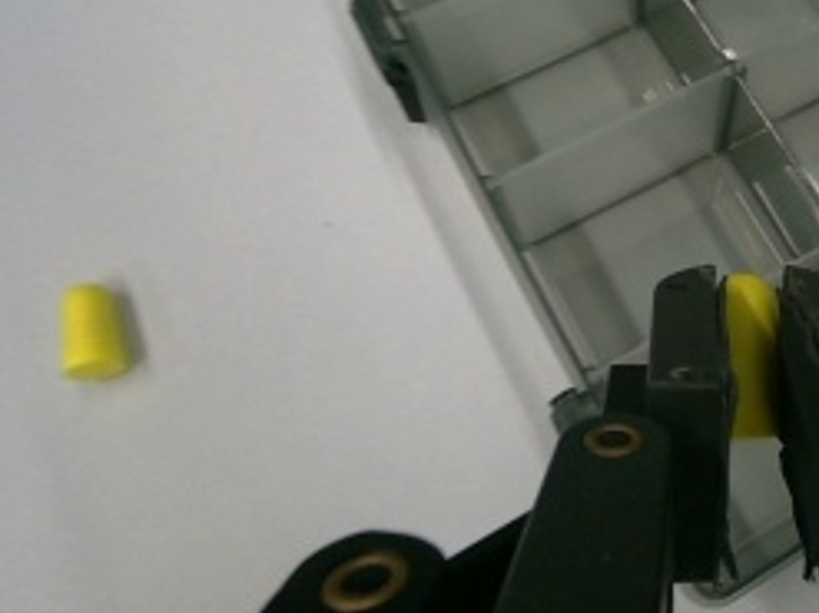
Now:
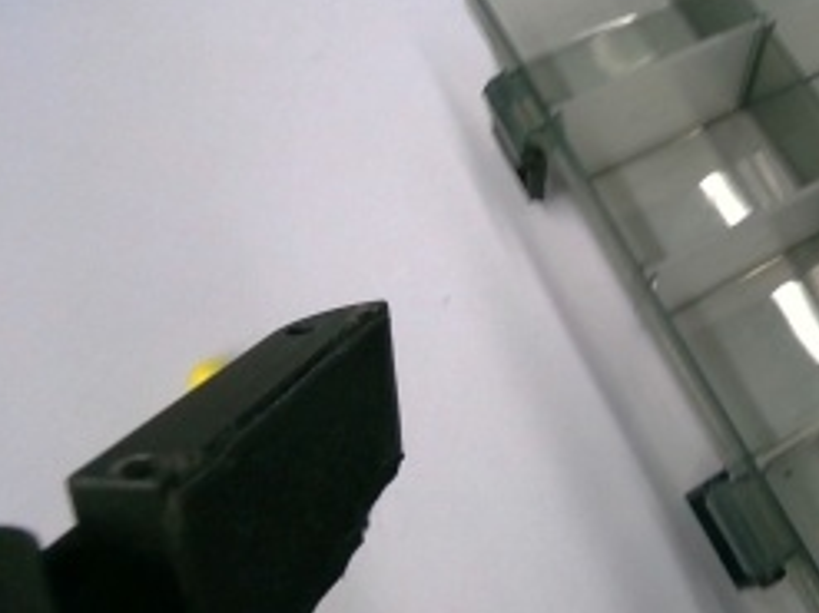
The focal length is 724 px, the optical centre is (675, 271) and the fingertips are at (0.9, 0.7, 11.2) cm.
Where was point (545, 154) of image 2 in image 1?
[408, 68]
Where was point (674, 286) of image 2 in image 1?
[546, 207]
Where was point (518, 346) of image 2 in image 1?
[395, 270]
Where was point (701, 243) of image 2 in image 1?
[550, 154]
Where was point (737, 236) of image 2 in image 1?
[596, 149]
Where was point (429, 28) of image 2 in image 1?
out of view
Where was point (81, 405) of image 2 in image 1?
out of view
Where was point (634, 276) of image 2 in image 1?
[479, 191]
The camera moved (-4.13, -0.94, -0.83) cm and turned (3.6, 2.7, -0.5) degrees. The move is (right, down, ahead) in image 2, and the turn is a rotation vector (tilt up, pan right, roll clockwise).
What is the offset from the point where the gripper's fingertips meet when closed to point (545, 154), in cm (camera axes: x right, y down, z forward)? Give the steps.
In image 1: (408, 68)
Lens distortion: small
Corrected for the turn = (408, 68) rotated by (-3.6, -2.7, 0.5) degrees = (375, 111)
Shift in x = 375 - 545 = -170 px
Pixels from centre = 375 - 675 = -300 px
Depth = (focal length * move right - pixels from centre * move ahead) / shift = (724 * (-4.13) - (-300) * (-0.83)) / (-170) = (-2990.12 - 249) / (-170) = -3239.12 / (-170) = 19.1 cm
Right of the camera = (x - centre x) * depth / focal length = (545 - 675) * 19.1 / 724 = -3.4 cm
Down from the camera = (y - centre y) * depth / focal length = (154 - 271) * 19.1 / 724 = -3.1 cm
Offset = (right, down, depth) - fingertips = (-3.4, -3.1, 19.1) - (0.9, 0.7, 11.2) = (-4.3, -3.8, 7.9) cm
Would the fingertips close on that exact spot? no
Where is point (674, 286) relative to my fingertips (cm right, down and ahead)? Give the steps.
In image 1: (546, 207)
Lens distortion: small
Corrected for the turn = (546, 207) rotated by (-3.6, -2.7, 0.5) degrees = (511, 251)
Shift in x = 511 - 674 = -163 px
Pixels from centre = 511 - 675 = -164 px
Depth = (focal length * move right - pixels from centre * move ahead) / shift = (724 * (-4.13) - (-164) * (-0.83)) / (-163) = (-2990.12 - 136.12) / (-163) = -3126.24 / (-163) = 19.2 cm
Right of the camera = (x - centre x) * depth / focal length = (674 - 675) * 19.2 / 724 = 0.0 cm
Down from the camera = (y - centre y) * depth / focal length = (286 - 271) * 19.2 / 724 = 0.4 cm
Offset = (right, down, depth) - fingertips = (0.0, 0.4, 19.2) - (0.9, 0.7, 11.2) = (-0.9, -0.3, 8.0) cm
Would the fingertips close on that exact spot? no
